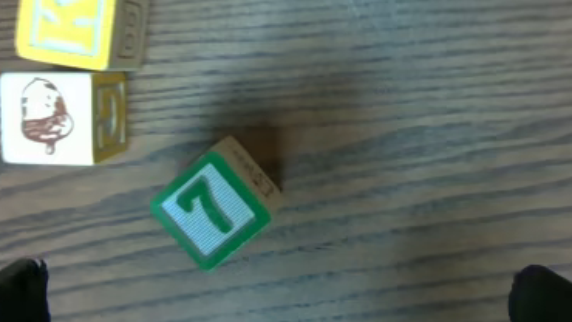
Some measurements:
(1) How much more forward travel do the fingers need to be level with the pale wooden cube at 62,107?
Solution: Still 71mm.
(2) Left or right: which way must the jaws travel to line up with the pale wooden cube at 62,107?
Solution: Left for the pale wooden cube at 62,107.
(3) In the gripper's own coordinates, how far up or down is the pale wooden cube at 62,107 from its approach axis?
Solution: Approximately 5mm up.
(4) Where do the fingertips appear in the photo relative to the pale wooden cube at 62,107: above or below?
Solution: The fingertips appear below the pale wooden cube at 62,107 in the photo.
